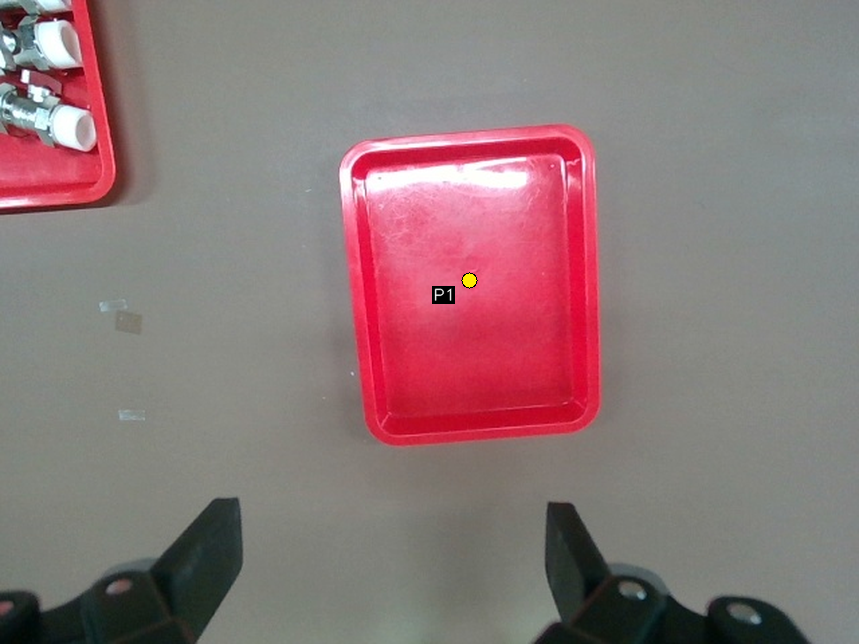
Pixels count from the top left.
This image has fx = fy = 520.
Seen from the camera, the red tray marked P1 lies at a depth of 58.3 centimeters.
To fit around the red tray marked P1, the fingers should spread 26.7 centimeters.
